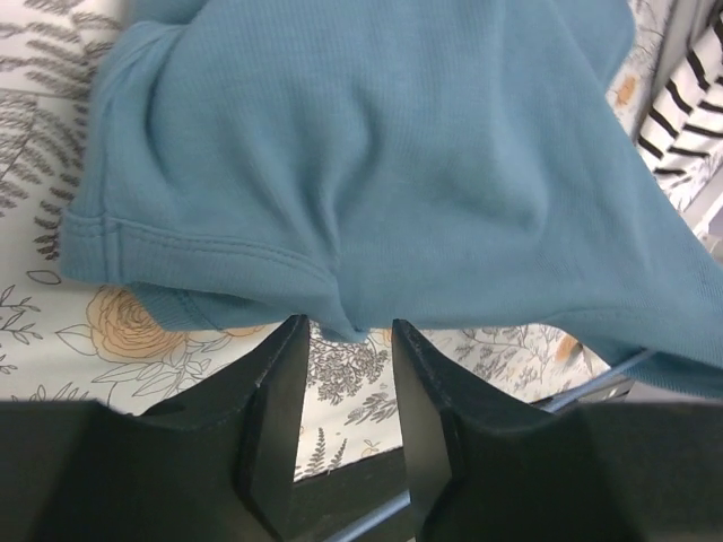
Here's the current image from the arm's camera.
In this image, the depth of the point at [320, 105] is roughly 115 mm.
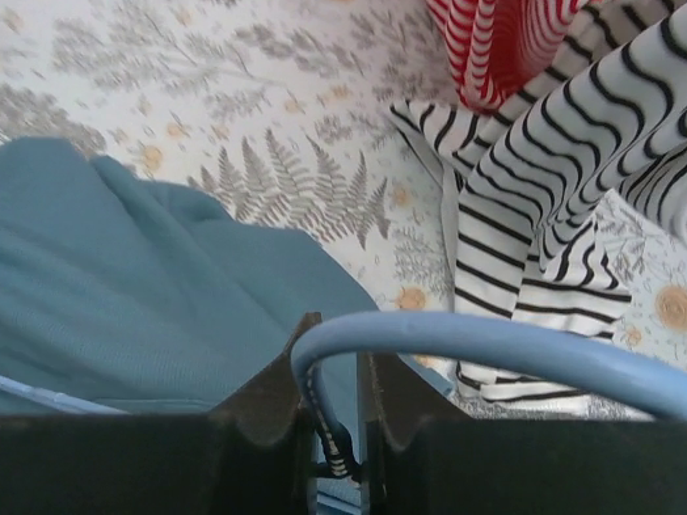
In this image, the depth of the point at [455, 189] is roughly 383 mm.
